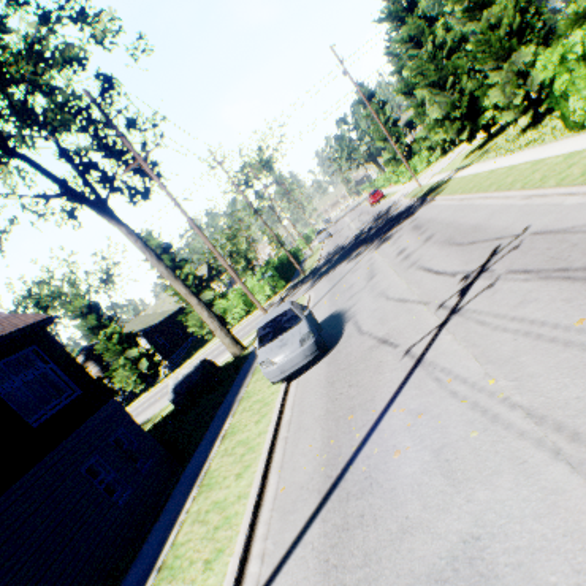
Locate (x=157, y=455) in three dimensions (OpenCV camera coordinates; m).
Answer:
(-4.87, 6.08, 18.86)

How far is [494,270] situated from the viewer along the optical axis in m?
10.8

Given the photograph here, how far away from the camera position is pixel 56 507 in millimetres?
13742

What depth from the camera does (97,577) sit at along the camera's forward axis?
1308 centimetres

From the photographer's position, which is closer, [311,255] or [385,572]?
[385,572]

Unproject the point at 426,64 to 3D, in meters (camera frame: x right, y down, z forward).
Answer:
(9.03, -14.68, 34.86)

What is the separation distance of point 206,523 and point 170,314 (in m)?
49.3

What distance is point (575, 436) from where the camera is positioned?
4.51m

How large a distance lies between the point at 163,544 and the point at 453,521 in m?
6.92

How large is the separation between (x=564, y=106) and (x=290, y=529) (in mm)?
16679

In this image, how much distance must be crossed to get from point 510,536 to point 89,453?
14.9 m

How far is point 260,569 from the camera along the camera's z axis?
21.4 ft

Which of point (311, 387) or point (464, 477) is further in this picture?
point (311, 387)

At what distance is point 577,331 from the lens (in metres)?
6.17

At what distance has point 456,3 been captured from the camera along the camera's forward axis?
26.2 metres

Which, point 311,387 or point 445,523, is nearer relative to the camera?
point 445,523

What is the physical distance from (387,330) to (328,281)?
55.6 feet

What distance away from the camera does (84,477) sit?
15300 millimetres

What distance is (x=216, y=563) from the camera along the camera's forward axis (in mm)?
7327

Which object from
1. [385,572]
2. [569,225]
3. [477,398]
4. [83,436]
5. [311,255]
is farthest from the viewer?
[311,255]

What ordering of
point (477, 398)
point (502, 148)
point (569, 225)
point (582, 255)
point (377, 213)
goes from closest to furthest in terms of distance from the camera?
1. point (477, 398)
2. point (582, 255)
3. point (569, 225)
4. point (502, 148)
5. point (377, 213)

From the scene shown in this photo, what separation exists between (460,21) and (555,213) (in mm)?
19916

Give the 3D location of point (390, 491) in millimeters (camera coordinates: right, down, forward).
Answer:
(1221, 2497, 5944)
